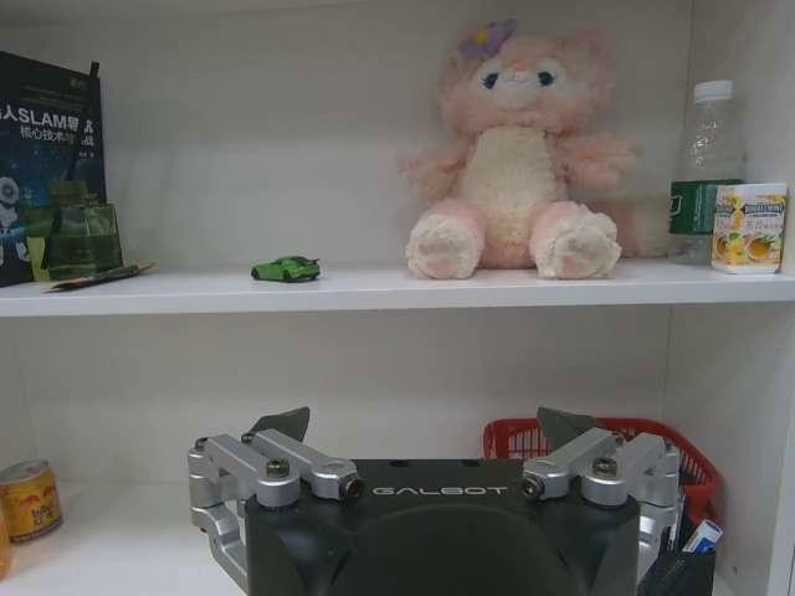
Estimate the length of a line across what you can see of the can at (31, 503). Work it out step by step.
True size ≈ 9.8 cm
Edge pixels: (21, 463), (39, 536)
Size in pixels = √((39 - 21)² + (536 - 463)²) = 75 px
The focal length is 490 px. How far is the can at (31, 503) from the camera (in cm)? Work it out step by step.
Distance from the camera = focal length × true size / size in pixels = 490 × 9.8 / 75 = 64.0 cm
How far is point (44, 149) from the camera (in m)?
0.590
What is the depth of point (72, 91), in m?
0.615
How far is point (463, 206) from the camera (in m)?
0.494
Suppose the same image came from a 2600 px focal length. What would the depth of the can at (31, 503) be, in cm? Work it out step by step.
Distance from the camera = focal length × true size / size in pixels = 2600 × 9.8 / 75 = 339.7 cm
